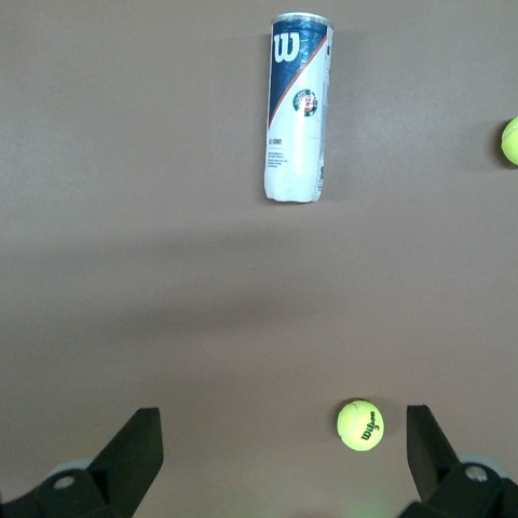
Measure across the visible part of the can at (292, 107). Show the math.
Real size ≈ 6.9 cm
Opposite edges: (268, 106), (326, 109)
Size in pixels = sqrt((326 - 268)^2 + (109 - 106)^2) = 58 px
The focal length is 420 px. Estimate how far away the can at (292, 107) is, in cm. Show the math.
Distance = focal length * real size / size in pixels = 420 * 6.9 / 58 = 50.0 cm
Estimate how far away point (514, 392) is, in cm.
63.7
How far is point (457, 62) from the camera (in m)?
0.54
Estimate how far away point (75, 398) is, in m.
0.63
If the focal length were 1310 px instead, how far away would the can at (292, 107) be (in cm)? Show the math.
Distance = focal length * real size / size in pixels = 1310 * 6.9 / 58 = 155.8 cm
